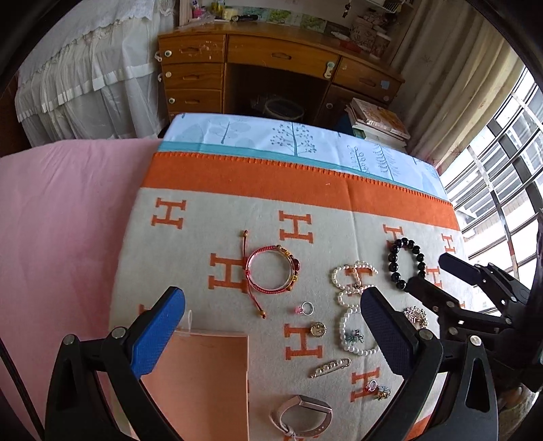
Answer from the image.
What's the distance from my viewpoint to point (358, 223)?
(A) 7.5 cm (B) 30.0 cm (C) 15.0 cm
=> B
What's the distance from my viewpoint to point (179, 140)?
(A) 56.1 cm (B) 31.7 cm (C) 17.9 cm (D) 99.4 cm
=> B
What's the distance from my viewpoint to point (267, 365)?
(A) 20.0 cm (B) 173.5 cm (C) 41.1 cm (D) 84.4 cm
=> A
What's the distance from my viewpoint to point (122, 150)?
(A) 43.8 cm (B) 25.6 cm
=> A
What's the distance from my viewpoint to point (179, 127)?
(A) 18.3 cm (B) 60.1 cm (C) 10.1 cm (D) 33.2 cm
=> D
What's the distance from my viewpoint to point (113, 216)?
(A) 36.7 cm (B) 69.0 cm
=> A
